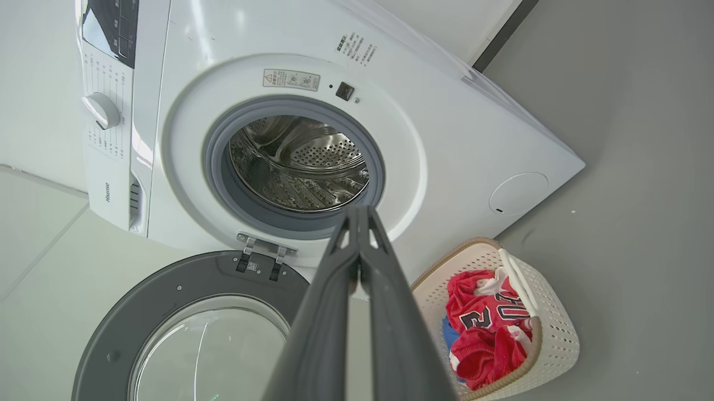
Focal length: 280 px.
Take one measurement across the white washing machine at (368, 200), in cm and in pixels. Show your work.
Actual span ≈ 93.7 cm
Endpoints: (90, 198), (538, 202)
Span in the image = √((538 − 90)² + (202 − 198)²) = 448 px
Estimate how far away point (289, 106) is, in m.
0.435
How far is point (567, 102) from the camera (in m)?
0.614
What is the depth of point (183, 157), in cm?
50.1
